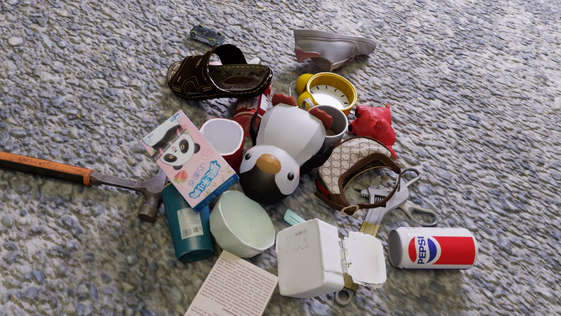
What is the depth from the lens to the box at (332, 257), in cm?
64.1
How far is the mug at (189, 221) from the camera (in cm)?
66.6
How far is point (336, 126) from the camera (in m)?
0.778
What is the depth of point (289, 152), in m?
0.644
